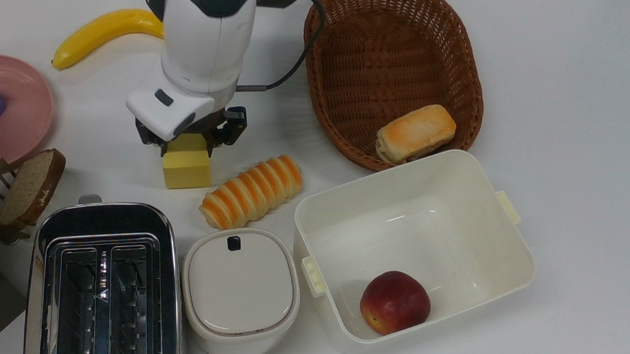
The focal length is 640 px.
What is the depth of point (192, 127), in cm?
74.9
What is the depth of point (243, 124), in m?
0.81
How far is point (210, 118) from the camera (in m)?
0.74
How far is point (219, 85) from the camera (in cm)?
66.2
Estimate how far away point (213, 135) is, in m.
0.82
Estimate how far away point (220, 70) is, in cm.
63.4
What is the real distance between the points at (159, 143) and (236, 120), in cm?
11.0
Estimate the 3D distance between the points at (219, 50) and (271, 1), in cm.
11.7
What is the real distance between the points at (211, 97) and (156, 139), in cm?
18.4
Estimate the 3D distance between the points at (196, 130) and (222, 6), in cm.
21.7
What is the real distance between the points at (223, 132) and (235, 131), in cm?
3.5
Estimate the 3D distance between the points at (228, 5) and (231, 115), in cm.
25.0
